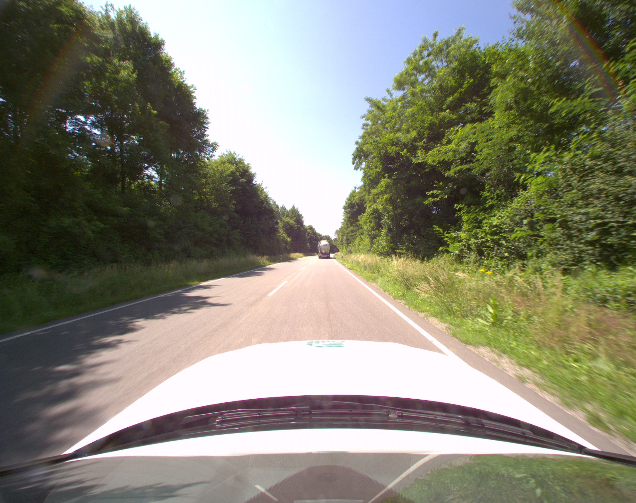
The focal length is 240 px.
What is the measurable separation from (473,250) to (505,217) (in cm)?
294

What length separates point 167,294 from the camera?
8382 mm

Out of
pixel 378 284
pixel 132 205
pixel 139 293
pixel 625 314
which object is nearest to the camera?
pixel 625 314

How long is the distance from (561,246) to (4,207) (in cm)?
1847

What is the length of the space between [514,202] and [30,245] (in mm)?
18184

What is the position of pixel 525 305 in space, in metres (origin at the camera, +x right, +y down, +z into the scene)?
(4.03, 1.08, 4.73)

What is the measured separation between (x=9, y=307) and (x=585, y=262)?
13927mm

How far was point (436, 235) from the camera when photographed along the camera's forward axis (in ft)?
46.3

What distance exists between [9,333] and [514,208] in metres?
13.4

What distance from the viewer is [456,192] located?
1420 centimetres

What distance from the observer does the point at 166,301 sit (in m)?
7.33

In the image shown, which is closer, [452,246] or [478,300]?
[478,300]

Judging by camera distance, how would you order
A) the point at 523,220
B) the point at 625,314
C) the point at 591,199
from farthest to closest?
the point at 523,220, the point at 591,199, the point at 625,314

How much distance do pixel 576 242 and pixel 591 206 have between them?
1.04 m

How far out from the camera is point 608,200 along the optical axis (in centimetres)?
561

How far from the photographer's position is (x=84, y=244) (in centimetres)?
1128

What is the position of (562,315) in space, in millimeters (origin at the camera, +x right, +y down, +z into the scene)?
(3738, 1009, 3706)

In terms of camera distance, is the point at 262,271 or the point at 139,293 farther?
the point at 262,271

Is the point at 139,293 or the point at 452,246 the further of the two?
the point at 452,246

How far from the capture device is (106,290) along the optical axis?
811cm

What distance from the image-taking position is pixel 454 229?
1347 cm

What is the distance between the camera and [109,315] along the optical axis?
580 cm

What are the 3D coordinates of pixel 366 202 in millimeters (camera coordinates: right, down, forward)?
(4020, -4303, 21707)
